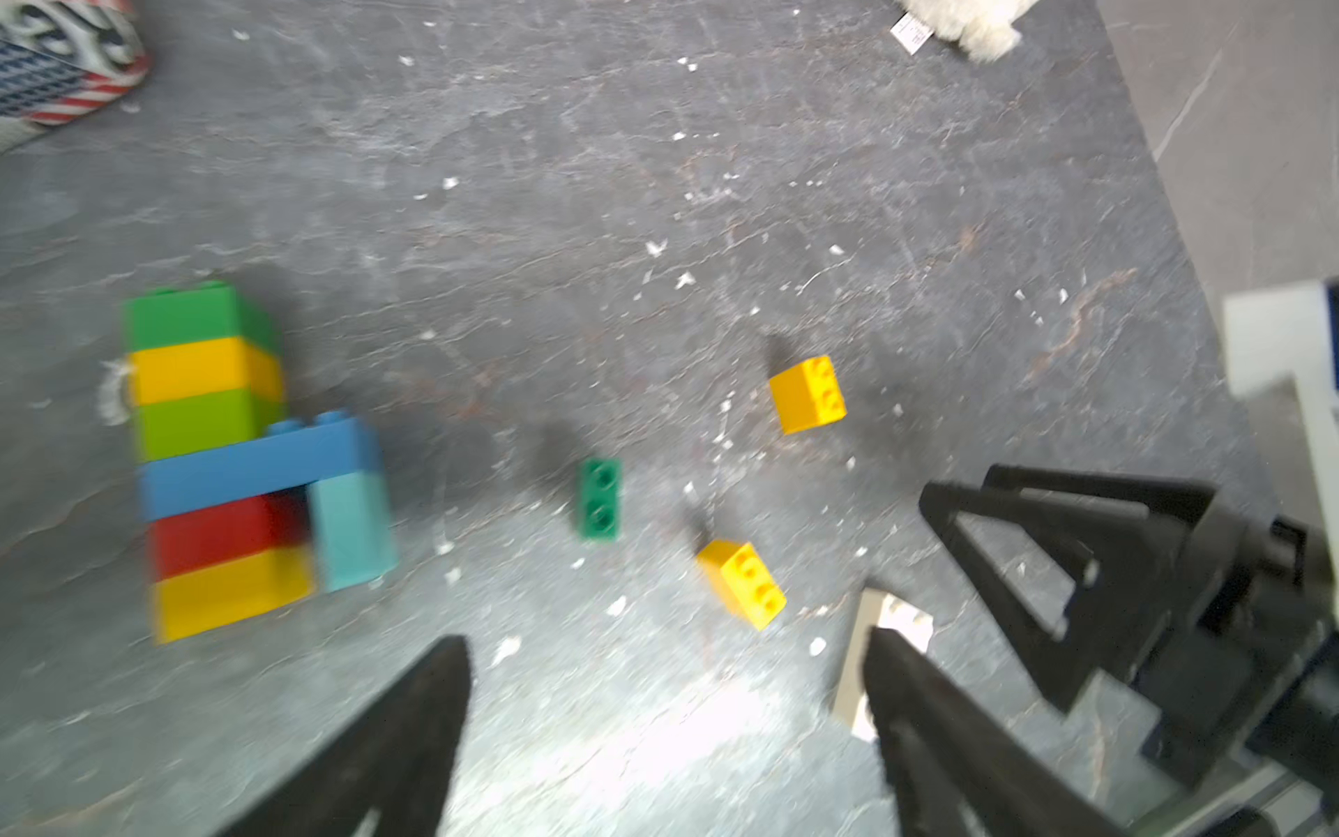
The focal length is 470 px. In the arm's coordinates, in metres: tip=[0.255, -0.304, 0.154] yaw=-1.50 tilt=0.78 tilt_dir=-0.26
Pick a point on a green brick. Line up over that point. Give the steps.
Green brick: pixel (169, 318)
Spot straight below the gripper: (580, 590)
Offset right in the picture ≈ -0.158 m
Offset up in the picture ≈ 0.095 m
Picture right, in the arm's axes = (cos(yaw), sin(yaw)) = (cos(-1.50), sin(-1.50)) = (0.071, -0.997)
Picture up, in the arm's axes = (-sin(yaw), cos(yaw)) = (0.997, 0.071)
Move = offset right · picture right + offset up · picture up = -0.158 · (0.071, -0.997) + 0.095 · (0.997, 0.071) = (0.083, 0.164) m
Target = tip + move = (0.255, -0.304) + (0.083, 0.164) = (0.338, -0.140) m
Distance to move = √(0.083² + 0.164²) = 0.184 m
Lined up before the move (within 0.02 m)? 0.184 ≥ 0.02, so no
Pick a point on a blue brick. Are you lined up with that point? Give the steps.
Blue brick: pixel (351, 510)
Spot straight below the gripper: (580, 590)
Offset right in the picture ≈ -0.091 m
Offset up in the picture ≈ 0.033 m
Picture right, in the arm's axes = (cos(yaw), sin(yaw)) = (cos(-1.50), sin(-1.50)) = (0.071, -0.997)
Picture up, in the arm's axes = (-sin(yaw), cos(yaw)) = (0.997, 0.071)
Move = offset right · picture right + offset up · picture up = -0.091 · (0.071, -0.997) + 0.033 · (0.997, 0.071) = (0.026, 0.093) m
Target = tip + move = (0.255, -0.304) + (0.026, 0.093) = (0.281, -0.211) m
Distance to move = √(0.026² + 0.093²) = 0.097 m
Lined up (within 0.02 m)? 0.097 ≥ 0.02, so no
